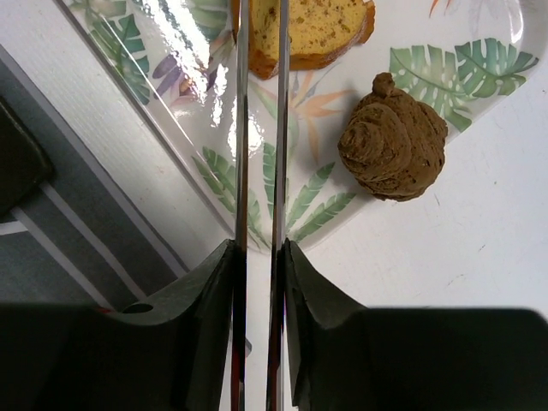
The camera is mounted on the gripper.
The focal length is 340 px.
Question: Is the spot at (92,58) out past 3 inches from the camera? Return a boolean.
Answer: true

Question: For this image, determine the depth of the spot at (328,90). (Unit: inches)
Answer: roughly 9.0 inches

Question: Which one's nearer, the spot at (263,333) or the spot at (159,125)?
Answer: the spot at (159,125)

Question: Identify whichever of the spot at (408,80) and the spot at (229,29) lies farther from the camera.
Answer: the spot at (408,80)

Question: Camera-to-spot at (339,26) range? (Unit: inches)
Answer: roughly 7.7 inches

